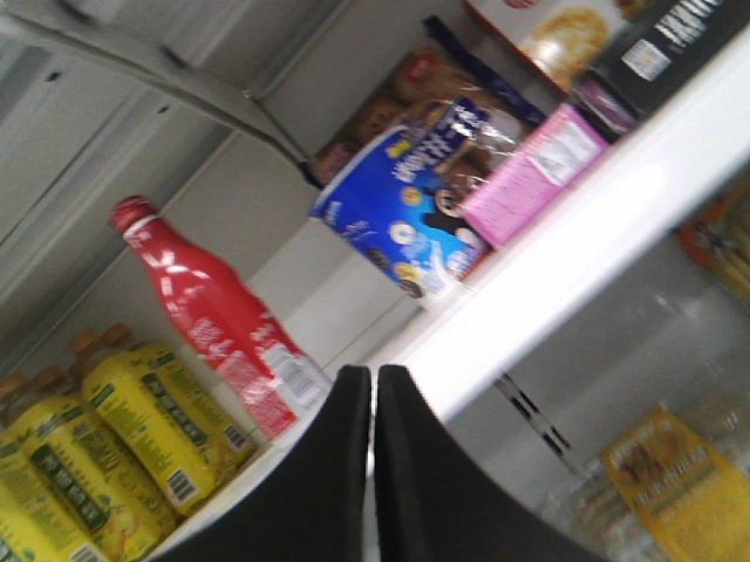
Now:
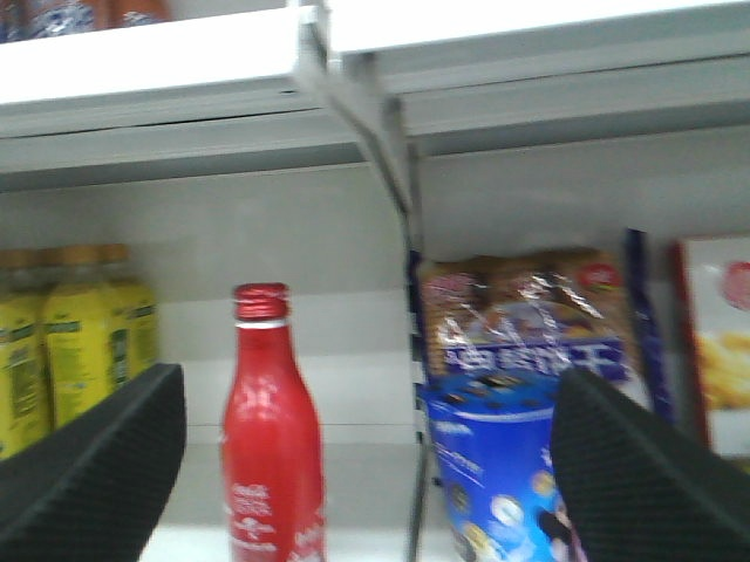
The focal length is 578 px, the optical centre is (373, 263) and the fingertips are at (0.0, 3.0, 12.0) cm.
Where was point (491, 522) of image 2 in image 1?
[401, 250]
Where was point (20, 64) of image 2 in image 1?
out of view
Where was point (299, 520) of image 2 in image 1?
[246, 324]
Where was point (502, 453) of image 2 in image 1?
[370, 197]
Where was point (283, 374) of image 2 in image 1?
[173, 245]
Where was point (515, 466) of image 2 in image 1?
[385, 199]
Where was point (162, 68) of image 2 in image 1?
out of view
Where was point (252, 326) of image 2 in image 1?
[132, 232]
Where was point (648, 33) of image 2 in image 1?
out of view
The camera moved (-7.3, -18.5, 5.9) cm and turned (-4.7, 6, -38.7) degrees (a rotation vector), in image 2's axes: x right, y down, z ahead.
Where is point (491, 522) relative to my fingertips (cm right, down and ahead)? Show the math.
Same point in image 1: (401, 250)
Lens distortion: small
Without the rotation = (401, 250) rotated by (4.7, -6, 38.7) degrees = (362, 207)
Parallax in y = 207 - 522 = -315 px
Pixels from centre = 207 - 263 = -56 px
Depth = (focal length * move down - pixels from centre * move ahead) / parallax = (578 * (-18.5) - (-56) * 5.9) / (-315) = (-10693 - (-330.4)) / (-315) = -10362.6 / (-315) = 32.9 cm
Right of the camera = (x - centre x) * depth / focal length = (491 - 373) * 32.9 / 578 = 6.7 cm
Down from the camera = (y - centre y) * depth / focal length = (522 - 263) * 32.9 / 578 = 14.7 cm
From the fingertips = (right, down, depth) - fingertips = (6.7, 14.7, 32.9) - (0.0, 3.0, 12.0) = (6.7, 11.7, 20.9) cm
If I closed now, would that point be between the fingertips? no
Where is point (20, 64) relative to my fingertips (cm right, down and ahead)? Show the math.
Same point in image 1: out of view, so can't triangulate
Depth ≈ 25.6 cm
Right of the camera = (x - centre x) * depth / focal length = (20 - 373) * 25.6 / 578 = -15.6 cm
Down from the camera = (y - centre y) * depth / focal length = (64 - 263) * 25.6 / 578 = -8.8 cm
From the fingertips = (right, down, depth) - fingertips = (-15.6, -8.8, 25.6) - (0.0, 3.0, 12.0) = (-15.6, -11.8, 13.6) cm
If I closed now, would that point be between the fingertips? no
